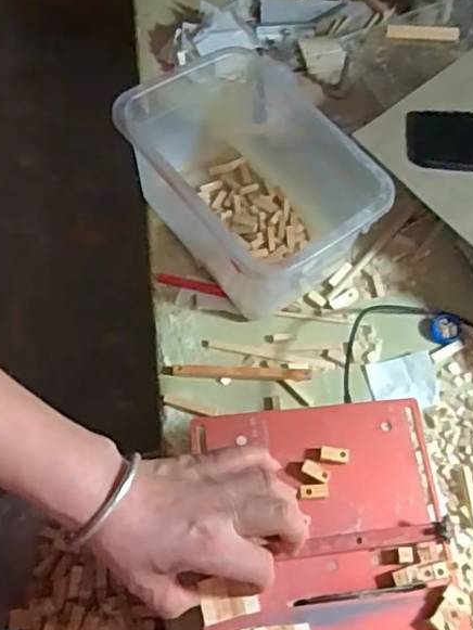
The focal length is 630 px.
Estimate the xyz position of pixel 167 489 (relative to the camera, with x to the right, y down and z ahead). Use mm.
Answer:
(-45, 115, 421)

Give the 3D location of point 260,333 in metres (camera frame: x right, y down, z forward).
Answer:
(0.027, 0.020, 0.689)

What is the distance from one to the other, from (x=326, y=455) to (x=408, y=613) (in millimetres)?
126

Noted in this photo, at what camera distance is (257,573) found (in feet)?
1.388

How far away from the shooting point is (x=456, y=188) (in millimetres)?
662

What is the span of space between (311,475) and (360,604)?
0.097 meters

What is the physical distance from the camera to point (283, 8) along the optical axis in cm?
85.5

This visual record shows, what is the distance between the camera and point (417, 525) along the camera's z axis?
1.592 feet

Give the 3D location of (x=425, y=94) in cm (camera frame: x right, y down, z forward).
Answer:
(21.5, -25.1, 69.6)

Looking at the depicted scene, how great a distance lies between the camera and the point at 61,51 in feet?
5.240

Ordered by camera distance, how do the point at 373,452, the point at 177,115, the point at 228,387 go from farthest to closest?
1. the point at 177,115
2. the point at 228,387
3. the point at 373,452

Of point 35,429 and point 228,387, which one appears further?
point 228,387

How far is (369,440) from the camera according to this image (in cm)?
52.2

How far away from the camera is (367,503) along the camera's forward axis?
50.2cm

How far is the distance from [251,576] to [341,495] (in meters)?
0.117

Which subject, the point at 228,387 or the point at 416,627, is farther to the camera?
the point at 228,387

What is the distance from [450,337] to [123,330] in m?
0.935

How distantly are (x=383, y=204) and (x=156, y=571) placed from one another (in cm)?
38.0

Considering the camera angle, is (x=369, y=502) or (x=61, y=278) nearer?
(x=369, y=502)

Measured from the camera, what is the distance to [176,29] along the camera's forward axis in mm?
820

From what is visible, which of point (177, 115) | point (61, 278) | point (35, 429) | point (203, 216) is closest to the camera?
point (35, 429)

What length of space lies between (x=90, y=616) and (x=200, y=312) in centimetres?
31.6

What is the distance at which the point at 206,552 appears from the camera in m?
0.405
